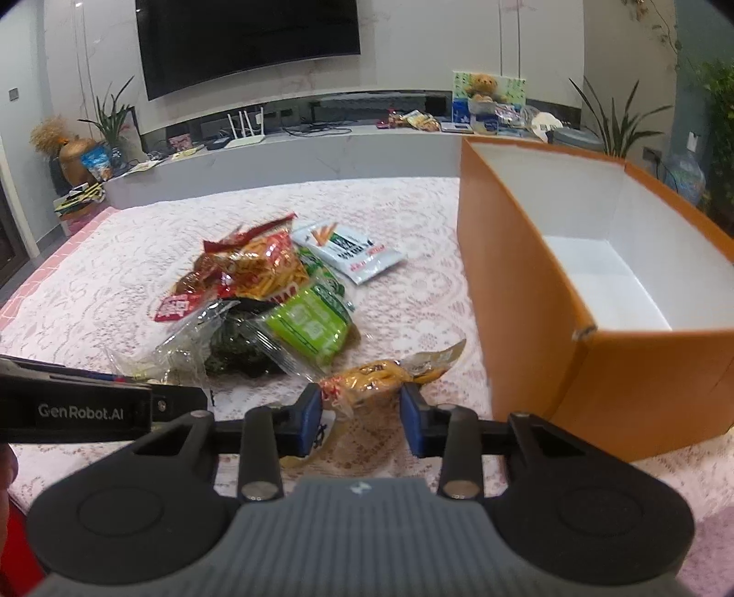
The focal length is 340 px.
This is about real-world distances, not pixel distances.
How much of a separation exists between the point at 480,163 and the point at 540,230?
0.581 ft

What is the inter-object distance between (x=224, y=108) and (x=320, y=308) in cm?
181.2

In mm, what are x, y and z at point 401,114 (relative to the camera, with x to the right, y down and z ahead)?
(199, -969, 1501)

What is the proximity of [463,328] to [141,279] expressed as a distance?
365 millimetres

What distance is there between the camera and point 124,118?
1.459 m

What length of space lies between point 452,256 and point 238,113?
166.3 centimetres

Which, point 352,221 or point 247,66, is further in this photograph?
point 247,66

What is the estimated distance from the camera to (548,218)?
349 mm

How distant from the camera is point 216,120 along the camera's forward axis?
5.069 feet

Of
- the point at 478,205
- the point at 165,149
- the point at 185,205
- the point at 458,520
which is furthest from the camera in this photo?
the point at 165,149

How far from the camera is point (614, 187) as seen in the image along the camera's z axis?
11.94 inches

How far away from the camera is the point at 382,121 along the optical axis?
1531mm

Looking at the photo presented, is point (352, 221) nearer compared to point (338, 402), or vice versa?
point (338, 402)

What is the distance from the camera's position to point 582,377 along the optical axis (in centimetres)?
10.2

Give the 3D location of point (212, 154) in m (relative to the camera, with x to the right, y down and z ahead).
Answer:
(-0.722, -0.757, 1.439)

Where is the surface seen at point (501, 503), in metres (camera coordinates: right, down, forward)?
(0.025, 0.035, 0.051)

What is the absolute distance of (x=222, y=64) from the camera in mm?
1266

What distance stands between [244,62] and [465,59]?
3.491 ft

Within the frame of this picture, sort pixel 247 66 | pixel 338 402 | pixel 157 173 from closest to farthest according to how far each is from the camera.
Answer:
pixel 338 402 → pixel 247 66 → pixel 157 173

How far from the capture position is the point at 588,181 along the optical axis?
308mm

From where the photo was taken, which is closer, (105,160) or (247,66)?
(247,66)

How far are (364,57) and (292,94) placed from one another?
1.352ft

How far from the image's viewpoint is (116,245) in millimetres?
460
